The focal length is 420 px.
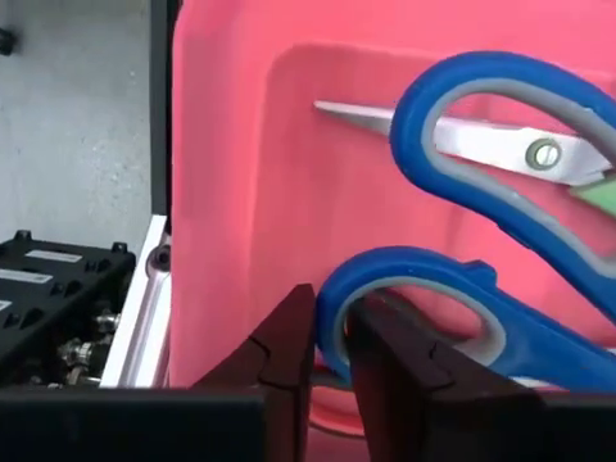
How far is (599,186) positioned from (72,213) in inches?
47.03

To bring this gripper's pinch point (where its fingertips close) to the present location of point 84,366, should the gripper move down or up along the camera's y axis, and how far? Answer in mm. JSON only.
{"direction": "down", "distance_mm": 73}

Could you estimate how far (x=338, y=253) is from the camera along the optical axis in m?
0.166

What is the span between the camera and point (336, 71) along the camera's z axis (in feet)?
0.483

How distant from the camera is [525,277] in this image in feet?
0.536

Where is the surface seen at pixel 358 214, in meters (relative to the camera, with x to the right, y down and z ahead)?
(0.019, -0.006, 0.161)

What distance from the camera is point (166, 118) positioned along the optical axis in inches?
6.14

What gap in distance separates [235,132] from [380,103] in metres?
0.052

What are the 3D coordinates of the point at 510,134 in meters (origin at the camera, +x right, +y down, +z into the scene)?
(0.067, -0.032, 0.140)

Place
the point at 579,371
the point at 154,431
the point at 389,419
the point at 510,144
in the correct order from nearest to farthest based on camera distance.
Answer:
the point at 154,431 → the point at 389,419 → the point at 579,371 → the point at 510,144

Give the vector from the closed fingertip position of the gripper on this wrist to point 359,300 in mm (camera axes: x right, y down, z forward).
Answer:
(5, -3, -15)

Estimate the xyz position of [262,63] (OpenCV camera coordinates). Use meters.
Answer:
(-0.016, -0.059, 0.146)

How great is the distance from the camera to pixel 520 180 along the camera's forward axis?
151 millimetres

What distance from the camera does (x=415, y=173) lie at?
0.089 m

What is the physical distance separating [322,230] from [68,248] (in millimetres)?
300

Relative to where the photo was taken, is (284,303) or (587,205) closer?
(284,303)

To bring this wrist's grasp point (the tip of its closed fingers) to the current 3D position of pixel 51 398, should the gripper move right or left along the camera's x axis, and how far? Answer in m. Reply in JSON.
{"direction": "left", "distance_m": 0.028}

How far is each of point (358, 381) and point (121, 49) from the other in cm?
107.0

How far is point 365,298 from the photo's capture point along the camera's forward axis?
0.312ft

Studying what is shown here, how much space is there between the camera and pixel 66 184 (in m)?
1.065

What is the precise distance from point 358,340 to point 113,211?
111.6cm

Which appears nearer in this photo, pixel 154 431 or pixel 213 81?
pixel 154 431

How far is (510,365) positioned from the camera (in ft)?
0.335

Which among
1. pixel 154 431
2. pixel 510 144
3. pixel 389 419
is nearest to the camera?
pixel 154 431

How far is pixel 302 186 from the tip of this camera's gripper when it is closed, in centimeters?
6.1

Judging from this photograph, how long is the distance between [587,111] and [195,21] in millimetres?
87

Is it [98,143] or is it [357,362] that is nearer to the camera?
[357,362]
